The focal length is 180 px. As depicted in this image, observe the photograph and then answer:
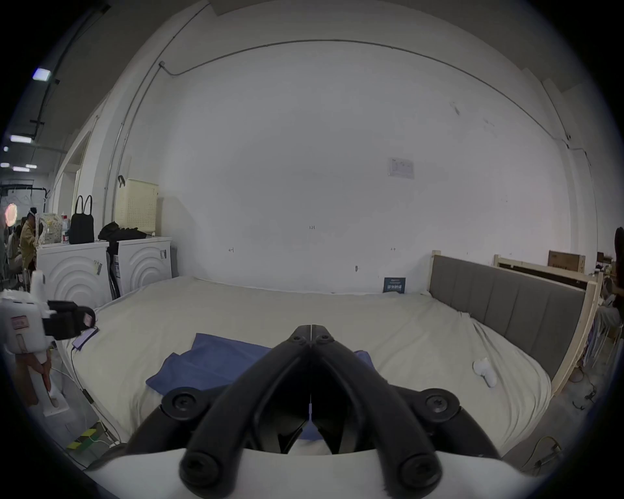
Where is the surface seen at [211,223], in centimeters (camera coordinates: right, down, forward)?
(-85.0, -22.0, 140.2)

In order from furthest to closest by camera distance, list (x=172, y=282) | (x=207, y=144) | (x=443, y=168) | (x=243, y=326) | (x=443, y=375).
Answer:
(x=207, y=144), (x=443, y=168), (x=172, y=282), (x=243, y=326), (x=443, y=375)

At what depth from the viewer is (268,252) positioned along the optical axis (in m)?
1.372

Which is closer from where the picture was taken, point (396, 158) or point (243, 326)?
point (243, 326)

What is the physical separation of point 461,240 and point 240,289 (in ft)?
5.951

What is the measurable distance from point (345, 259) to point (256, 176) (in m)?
0.943

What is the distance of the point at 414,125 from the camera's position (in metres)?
1.213

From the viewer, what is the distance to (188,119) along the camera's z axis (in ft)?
4.462

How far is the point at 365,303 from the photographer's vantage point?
1060 millimetres

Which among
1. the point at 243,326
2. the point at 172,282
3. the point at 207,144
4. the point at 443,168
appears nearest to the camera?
the point at 243,326

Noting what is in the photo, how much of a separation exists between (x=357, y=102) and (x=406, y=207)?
39.55 inches

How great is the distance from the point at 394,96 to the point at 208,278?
2.363 metres

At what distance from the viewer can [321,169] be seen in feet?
4.275

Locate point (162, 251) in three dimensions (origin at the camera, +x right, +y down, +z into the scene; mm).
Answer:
(-1259, 16, 1229)

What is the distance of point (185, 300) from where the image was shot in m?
0.877

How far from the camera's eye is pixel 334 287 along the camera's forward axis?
1349 mm

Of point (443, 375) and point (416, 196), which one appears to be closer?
point (443, 375)

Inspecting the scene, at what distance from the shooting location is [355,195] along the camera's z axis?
4.260 ft

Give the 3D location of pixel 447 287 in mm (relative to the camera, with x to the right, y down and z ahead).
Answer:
(859, 237, 952)

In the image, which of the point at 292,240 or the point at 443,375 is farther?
the point at 292,240

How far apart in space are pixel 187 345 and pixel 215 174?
137.1 centimetres

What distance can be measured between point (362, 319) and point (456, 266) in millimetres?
669

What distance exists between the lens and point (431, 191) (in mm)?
1248
